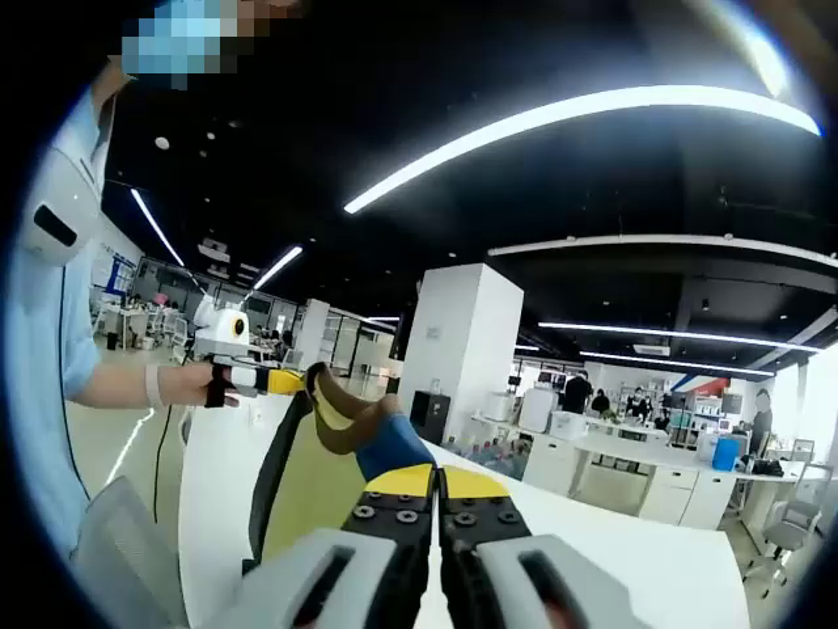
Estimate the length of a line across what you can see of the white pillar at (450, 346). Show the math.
Real size ≈ 136.6 cm
Endpoints: (410, 338), (511, 360)
Size in the image = √((511 − 410)² + (360 − 338)²) = 103 px
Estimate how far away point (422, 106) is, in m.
1.455
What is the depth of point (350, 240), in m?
3.579
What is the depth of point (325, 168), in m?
2.213
